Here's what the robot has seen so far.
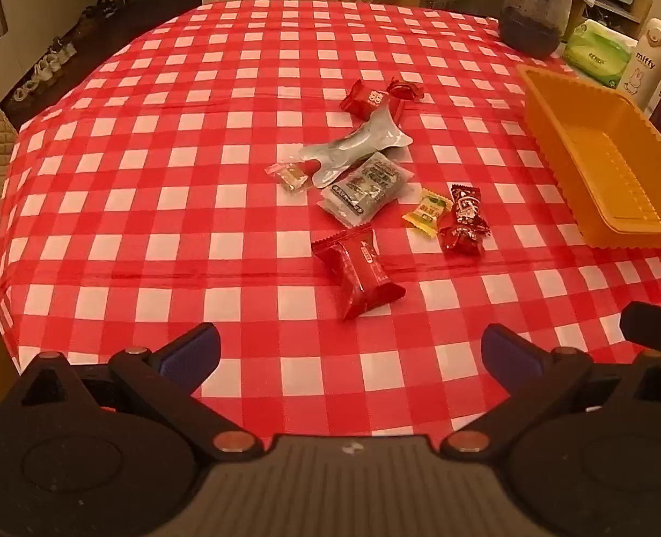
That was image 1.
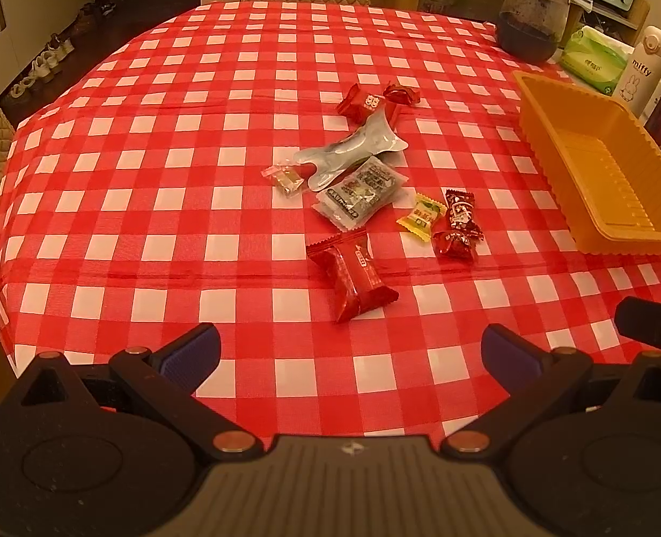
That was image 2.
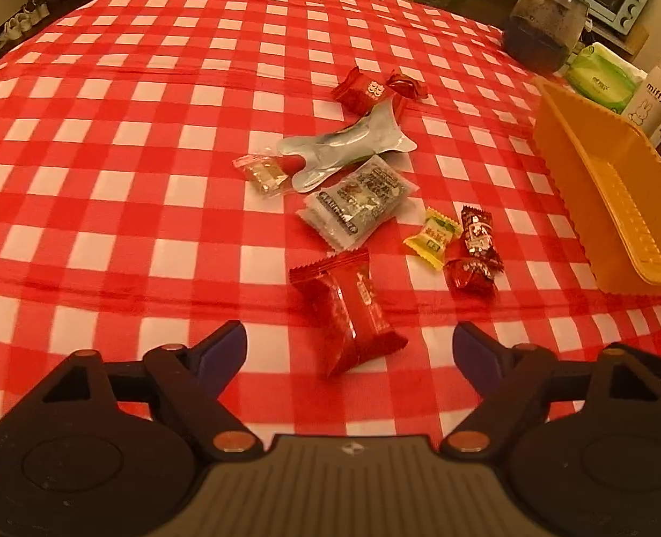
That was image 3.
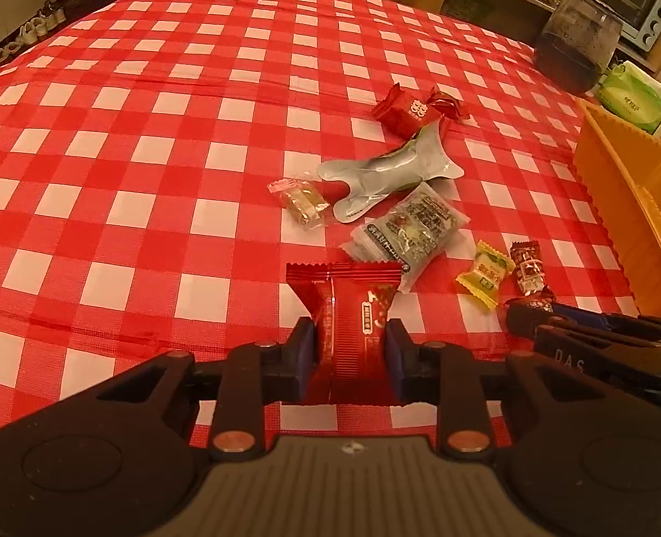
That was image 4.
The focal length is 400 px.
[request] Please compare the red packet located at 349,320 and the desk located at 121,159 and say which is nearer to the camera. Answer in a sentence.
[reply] The red packet is in front.
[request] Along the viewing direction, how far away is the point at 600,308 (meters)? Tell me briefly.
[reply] Somewhere near 0.265 meters.
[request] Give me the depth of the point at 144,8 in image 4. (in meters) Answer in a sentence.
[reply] That's 0.381 meters.
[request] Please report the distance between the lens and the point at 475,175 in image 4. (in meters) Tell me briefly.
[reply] Somewhere near 0.318 meters.
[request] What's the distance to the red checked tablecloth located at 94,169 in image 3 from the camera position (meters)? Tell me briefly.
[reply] 0.249 meters.
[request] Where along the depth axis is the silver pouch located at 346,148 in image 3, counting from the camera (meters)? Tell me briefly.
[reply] 0.287 meters or so.
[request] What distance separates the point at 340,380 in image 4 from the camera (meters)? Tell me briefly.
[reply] 0.138 meters or so.
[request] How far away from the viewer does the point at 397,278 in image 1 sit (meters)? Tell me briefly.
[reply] Around 0.311 meters.
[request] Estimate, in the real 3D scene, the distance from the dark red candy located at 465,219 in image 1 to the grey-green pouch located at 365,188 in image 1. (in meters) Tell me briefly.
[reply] Just about 0.092 meters.
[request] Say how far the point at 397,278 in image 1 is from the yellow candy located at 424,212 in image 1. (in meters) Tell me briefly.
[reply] About 0.067 meters, straight-line.
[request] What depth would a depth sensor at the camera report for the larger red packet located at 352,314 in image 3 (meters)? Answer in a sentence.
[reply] It's about 0.209 meters away.
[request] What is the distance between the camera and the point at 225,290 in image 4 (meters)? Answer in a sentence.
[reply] It's roughly 0.211 meters from the lens.
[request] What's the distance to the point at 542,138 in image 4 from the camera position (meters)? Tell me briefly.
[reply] Roughly 0.388 meters.
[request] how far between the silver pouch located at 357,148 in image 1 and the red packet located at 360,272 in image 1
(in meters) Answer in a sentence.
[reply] My estimate is 0.141 meters.
